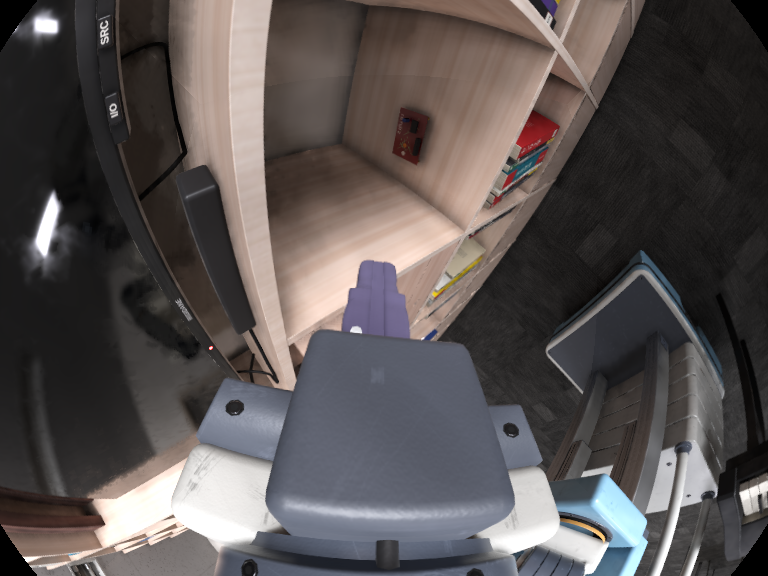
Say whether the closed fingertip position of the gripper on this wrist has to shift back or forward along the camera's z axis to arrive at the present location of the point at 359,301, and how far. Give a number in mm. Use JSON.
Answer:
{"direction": "back", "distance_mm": 48}

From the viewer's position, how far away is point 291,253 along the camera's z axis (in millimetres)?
329

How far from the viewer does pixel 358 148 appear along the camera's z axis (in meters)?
0.523

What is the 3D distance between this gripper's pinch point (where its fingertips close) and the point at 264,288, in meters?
0.082

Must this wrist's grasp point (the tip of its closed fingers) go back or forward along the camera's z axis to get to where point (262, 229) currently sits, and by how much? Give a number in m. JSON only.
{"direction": "back", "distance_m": 0.026}

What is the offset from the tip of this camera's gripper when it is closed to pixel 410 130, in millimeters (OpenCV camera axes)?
(48, -252, 228)

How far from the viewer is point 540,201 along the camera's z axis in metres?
0.902

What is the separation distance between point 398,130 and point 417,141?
2.07 inches

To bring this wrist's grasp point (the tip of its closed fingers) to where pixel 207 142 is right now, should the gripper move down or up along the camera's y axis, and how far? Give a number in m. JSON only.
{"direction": "up", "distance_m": 0.083}

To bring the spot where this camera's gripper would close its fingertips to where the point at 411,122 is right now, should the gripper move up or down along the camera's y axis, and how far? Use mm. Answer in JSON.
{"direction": "up", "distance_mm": 265}

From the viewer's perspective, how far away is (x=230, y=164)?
0.345 feet

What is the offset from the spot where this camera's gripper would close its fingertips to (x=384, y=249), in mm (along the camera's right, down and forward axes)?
(5, -43, 200)

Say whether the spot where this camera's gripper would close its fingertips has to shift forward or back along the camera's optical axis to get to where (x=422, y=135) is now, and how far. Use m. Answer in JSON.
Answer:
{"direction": "forward", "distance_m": 0.222}

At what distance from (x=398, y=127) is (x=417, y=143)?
55 mm

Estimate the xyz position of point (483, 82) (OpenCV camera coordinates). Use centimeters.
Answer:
(13.7, -28.2, 28.1)

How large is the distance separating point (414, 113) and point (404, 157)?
8.4cm

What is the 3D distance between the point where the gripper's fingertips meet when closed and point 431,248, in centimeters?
24.0

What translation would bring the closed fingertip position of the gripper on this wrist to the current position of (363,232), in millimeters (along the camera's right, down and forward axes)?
(-25, -70, 212)

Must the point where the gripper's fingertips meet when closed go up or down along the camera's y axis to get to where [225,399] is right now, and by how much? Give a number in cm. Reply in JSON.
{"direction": "down", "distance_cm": 3.6}

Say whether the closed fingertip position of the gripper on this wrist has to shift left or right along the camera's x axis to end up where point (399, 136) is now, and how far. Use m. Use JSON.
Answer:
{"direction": "right", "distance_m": 0.032}
